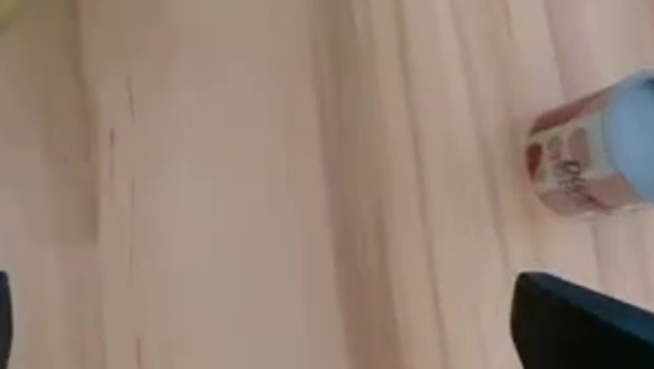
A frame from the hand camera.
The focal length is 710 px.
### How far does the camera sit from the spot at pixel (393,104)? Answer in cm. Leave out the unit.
37.3

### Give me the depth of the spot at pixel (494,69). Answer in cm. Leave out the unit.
39.9

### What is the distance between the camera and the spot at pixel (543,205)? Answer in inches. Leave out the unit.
15.6

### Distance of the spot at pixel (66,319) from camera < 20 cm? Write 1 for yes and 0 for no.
0

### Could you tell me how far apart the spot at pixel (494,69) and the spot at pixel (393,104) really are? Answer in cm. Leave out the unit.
6.4

